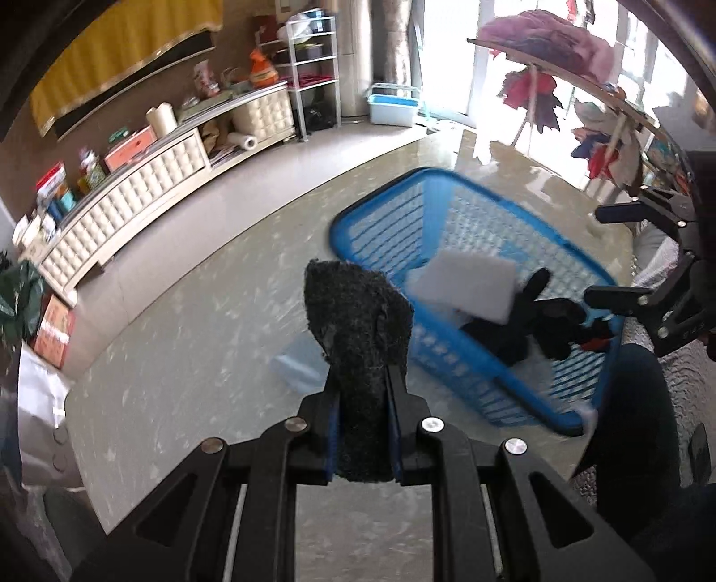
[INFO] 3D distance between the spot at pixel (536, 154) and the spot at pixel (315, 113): 155 cm
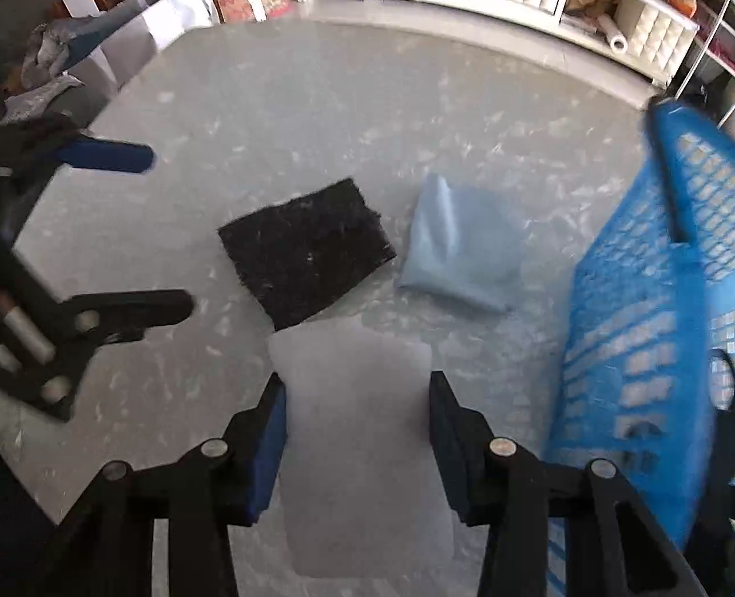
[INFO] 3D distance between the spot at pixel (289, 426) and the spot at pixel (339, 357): 3 cm
